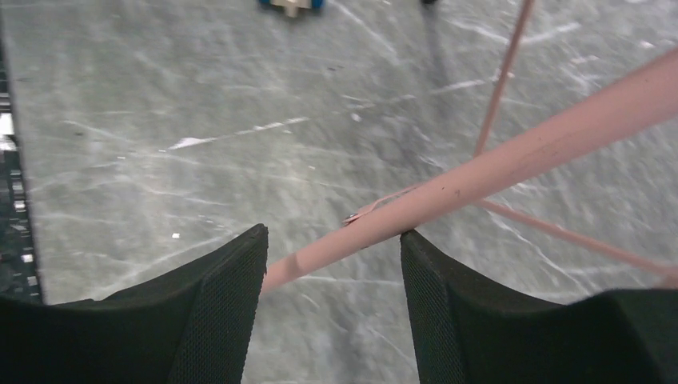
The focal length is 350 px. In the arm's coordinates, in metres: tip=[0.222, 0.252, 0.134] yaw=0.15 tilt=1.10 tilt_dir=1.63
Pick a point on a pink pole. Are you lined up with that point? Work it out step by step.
Pink pole: pixel (634, 104)
Going straight down, the gripper lands at: (311, 249)
Error right in the image ≈ 0.074 m
Error up in the image ≈ 0.029 m
Image right, in the arm's axes = (cos(yaw), sin(yaw)) = (cos(0.15), sin(0.15)) = (0.989, 0.149)
Image up, in the arm's axes = (-sin(yaw), cos(yaw)) = (-0.149, 0.989)
Move = error right · image right + error up · image up = 0.074 · (0.989, 0.149) + 0.029 · (-0.149, 0.989) = (0.069, 0.040) m
Goal = tip + move = (0.222, 0.252) + (0.069, 0.040) = (0.291, 0.292) m
Length of the move = √(0.069² + 0.040²) = 0.080 m
Lined up (within 0.02 m)? 0.080 ≥ 0.02, so no
